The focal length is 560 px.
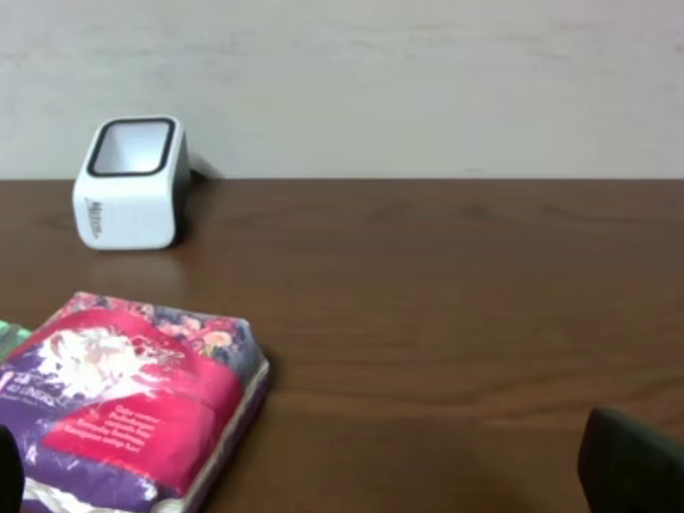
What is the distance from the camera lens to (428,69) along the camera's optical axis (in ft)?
1.784

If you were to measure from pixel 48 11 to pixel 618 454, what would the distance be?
24.03 inches

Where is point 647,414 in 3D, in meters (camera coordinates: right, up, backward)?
(0.169, -0.089, -0.324)

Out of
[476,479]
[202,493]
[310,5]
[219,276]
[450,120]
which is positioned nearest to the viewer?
[202,493]

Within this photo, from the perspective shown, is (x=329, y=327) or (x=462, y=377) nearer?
(x=462, y=377)

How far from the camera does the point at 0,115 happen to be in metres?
0.578

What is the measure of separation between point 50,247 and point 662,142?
59.5cm

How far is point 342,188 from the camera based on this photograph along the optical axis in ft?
1.914

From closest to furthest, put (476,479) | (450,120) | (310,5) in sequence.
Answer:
(476,479) → (310,5) → (450,120)

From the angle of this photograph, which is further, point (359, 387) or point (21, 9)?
point (21, 9)

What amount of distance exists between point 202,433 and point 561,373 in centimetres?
22.3

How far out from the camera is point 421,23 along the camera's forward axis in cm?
52.3

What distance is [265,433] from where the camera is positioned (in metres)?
0.305

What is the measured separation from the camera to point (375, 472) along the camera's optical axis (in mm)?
285

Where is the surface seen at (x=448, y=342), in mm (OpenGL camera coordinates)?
(70, -57, -375)

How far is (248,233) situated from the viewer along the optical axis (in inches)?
19.81

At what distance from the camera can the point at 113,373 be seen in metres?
0.259

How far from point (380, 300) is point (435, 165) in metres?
0.231

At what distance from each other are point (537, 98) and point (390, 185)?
0.162 m

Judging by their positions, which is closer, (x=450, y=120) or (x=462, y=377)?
(x=462, y=377)

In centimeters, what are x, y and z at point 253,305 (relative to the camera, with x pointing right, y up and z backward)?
(-6.6, -3.6, -40.9)

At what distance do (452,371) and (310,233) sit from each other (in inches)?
7.99

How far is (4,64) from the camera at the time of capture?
54.9 cm
